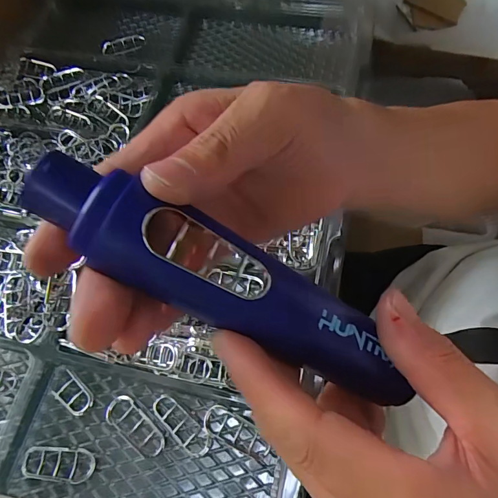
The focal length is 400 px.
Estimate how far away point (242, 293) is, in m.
0.14
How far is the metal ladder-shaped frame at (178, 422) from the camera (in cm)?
29.8
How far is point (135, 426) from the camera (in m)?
0.30
